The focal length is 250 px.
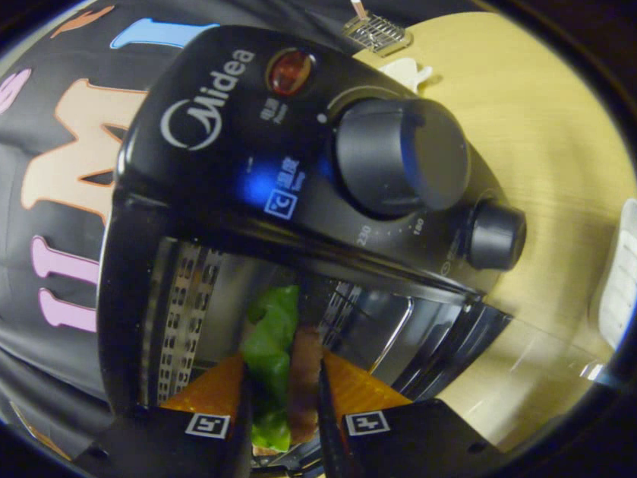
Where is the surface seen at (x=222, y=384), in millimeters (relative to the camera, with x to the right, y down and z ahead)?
(-41, 74, 87)

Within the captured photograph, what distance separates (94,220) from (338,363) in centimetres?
56.6

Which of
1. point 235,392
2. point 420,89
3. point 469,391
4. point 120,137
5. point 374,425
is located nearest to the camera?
point 374,425

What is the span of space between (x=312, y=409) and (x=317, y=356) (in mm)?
33

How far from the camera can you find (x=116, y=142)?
35.2 cm

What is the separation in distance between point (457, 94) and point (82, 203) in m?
0.685

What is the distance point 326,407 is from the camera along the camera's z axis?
0.073m

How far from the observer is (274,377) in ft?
0.318

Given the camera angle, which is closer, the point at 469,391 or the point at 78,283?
the point at 469,391

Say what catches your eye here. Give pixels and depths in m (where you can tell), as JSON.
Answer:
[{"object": "toaster oven", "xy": [221, 158]}, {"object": "wooden table", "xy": [538, 135]}, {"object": "food", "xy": [281, 363], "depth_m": 0.100}, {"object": "wire rack", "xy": [376, 32]}]

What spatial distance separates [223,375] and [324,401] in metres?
0.051

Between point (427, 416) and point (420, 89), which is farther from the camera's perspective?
point (420, 89)

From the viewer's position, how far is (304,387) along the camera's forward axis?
0.095 m

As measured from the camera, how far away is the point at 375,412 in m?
0.063

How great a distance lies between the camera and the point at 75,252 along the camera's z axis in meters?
0.360

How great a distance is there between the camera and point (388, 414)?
60 millimetres

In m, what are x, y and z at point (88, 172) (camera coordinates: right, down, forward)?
(-0.471, -0.173, 0.335)

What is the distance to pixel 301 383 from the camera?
0.097m
